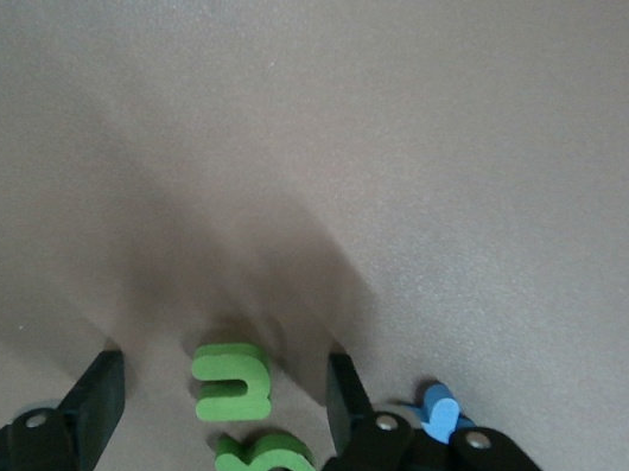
(1) How far should the hand move laterally to line up with the small green letter at (232, 381) (centimetres)? Format: JSON Positive means right.
Solution: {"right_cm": 0.3}
(2) What is the vertical displacement of the small green letter at (232, 381) from the gripper axis in the gripper's own frame (centimetres)? Format: JSON Positive means down.
Solution: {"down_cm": -0.8}
